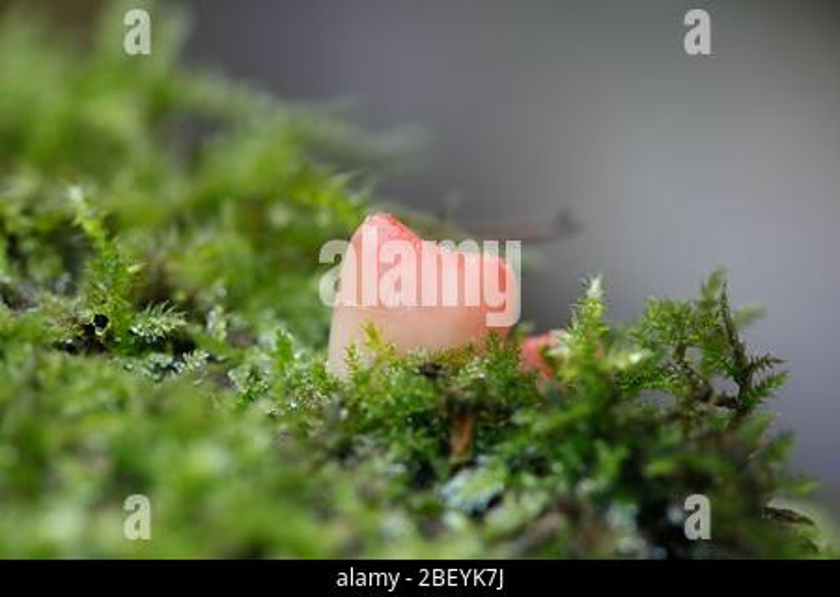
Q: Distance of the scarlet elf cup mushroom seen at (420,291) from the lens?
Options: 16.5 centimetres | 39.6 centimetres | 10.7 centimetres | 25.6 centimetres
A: 16.5 centimetres
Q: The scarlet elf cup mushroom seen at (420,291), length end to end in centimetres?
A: 2.0 centimetres
